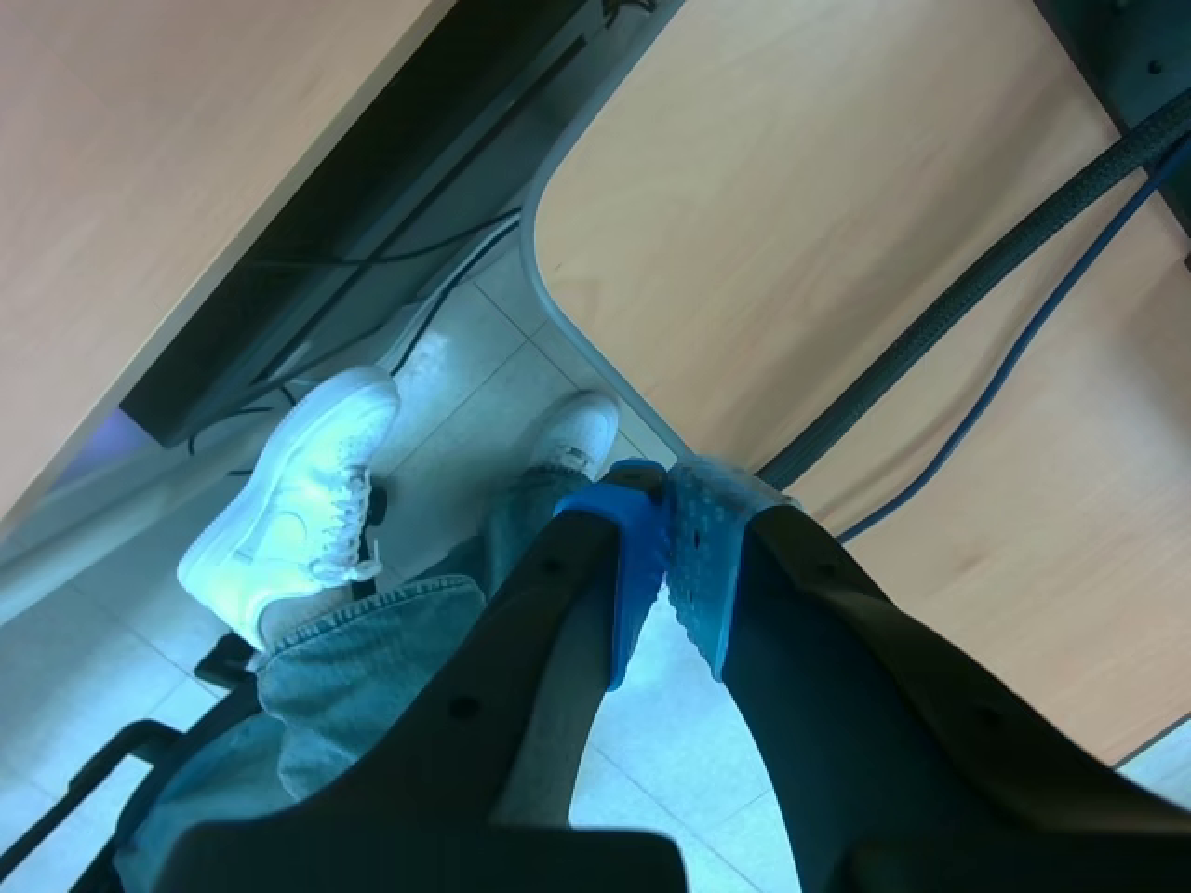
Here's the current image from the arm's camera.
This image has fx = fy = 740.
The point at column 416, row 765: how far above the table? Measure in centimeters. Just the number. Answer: 31.0
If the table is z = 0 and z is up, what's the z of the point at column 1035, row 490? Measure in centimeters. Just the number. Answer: 0.0
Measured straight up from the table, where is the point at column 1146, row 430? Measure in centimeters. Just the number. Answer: 0.0
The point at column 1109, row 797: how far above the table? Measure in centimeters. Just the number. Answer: 31.0
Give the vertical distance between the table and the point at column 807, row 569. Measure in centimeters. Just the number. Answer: 27.4
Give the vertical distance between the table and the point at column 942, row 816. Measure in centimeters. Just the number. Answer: 30.7
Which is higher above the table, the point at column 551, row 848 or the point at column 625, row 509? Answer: point at column 551, row 848
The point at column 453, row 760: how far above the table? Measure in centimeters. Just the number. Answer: 30.9
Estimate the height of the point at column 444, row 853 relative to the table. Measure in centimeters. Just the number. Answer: 32.5
